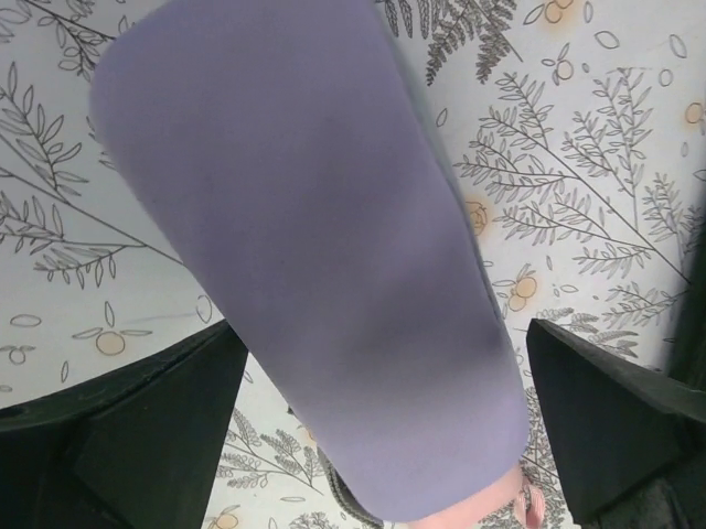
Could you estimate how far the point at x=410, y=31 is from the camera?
approximately 15.0 cm
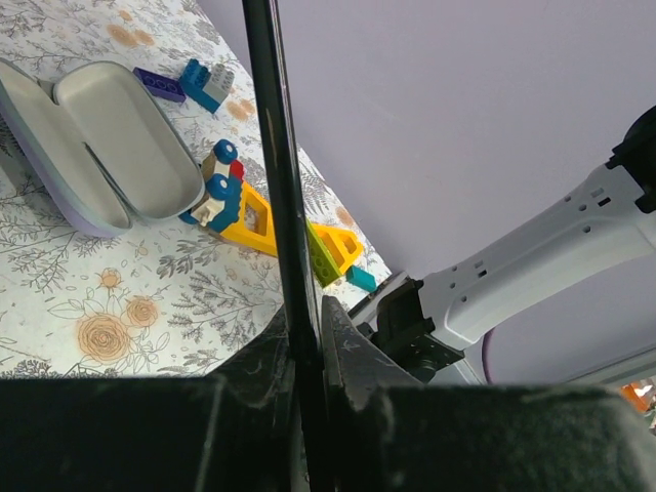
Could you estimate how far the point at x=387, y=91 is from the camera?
approximately 71.2 cm
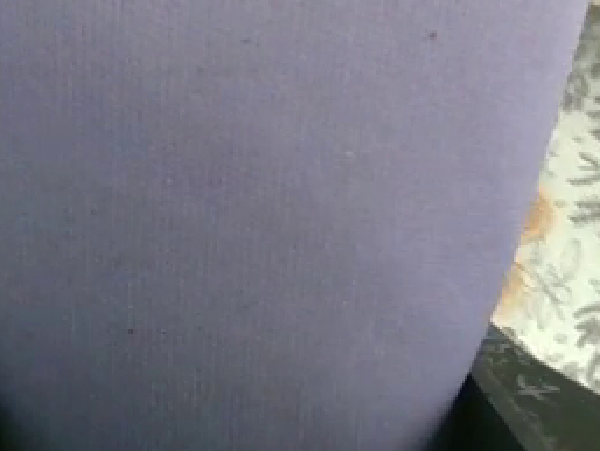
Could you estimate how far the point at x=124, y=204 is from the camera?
approximately 8.0 cm
